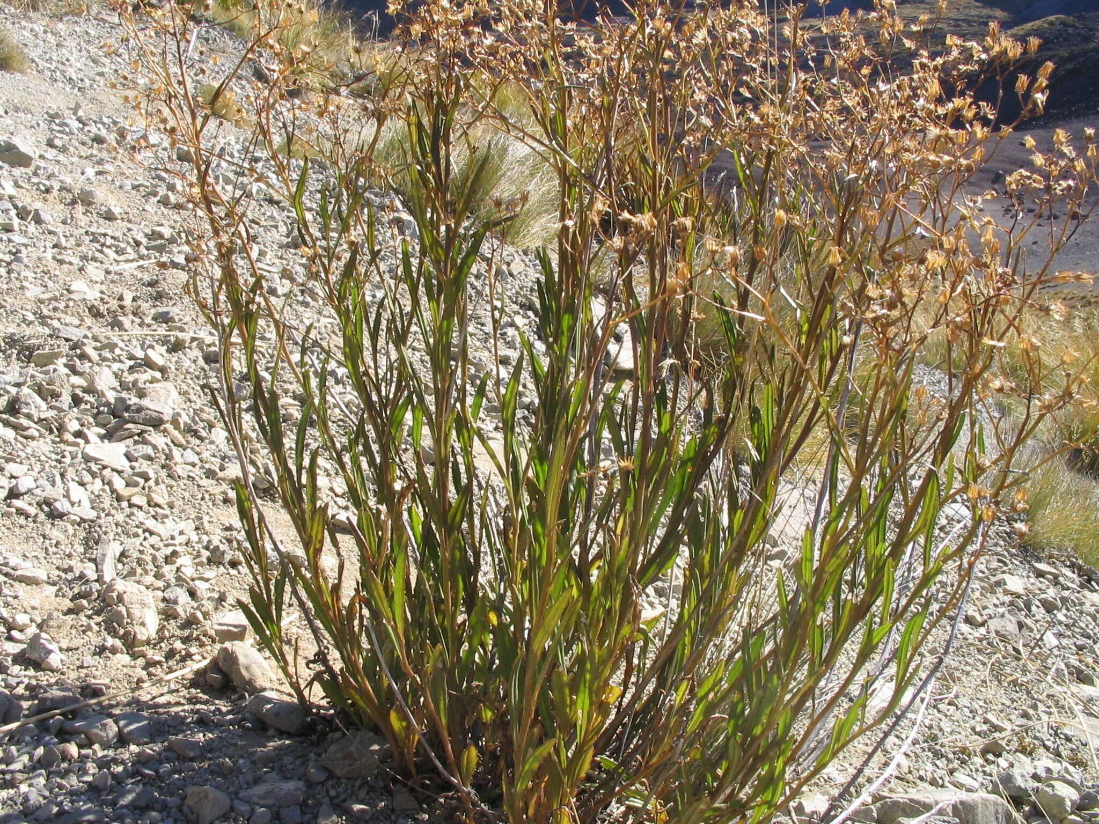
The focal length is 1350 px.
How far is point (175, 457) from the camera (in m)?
1.39
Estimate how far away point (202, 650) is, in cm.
115.9
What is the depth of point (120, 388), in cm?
147.5
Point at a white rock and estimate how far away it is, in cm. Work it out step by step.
Position in the image: (133, 611)
Edges: (117, 579), (148, 641)
Size in the image = sqrt((148 - 117)**2 + (641 - 579)**2) = 69 px
Actual size ~ 6.0 cm
Distance from the camera = focal length * actual size / size in the image = 1350 * 6.0 / 69 = 117.4 cm
